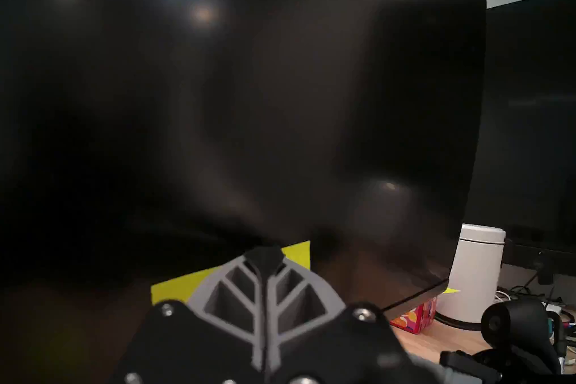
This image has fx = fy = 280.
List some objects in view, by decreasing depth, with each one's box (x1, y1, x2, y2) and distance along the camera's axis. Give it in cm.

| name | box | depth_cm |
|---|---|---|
| white cylindrical device | [437, 224, 506, 323] | 63.7 |
| red box | [390, 297, 437, 334] | 60.8 |

